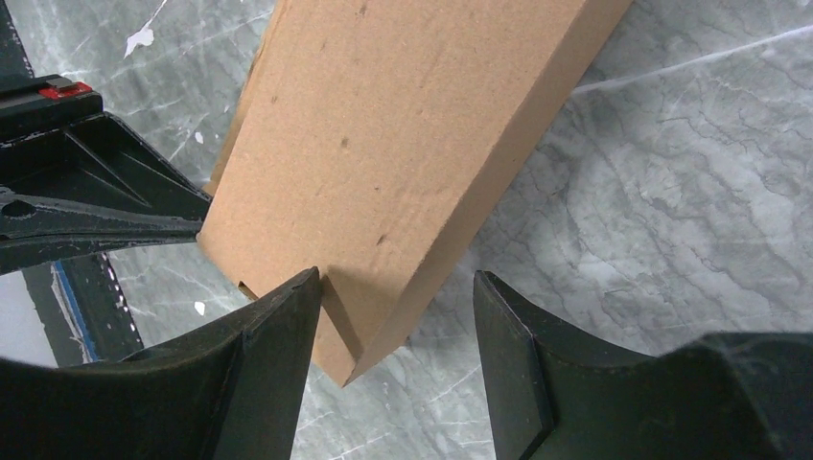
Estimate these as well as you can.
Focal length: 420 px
Operator: To get my fingers lined up with the cardboard at (405,96), which way and how far do I move sideways, in inches?
Robot: It comes to 0.1 inches to the right.
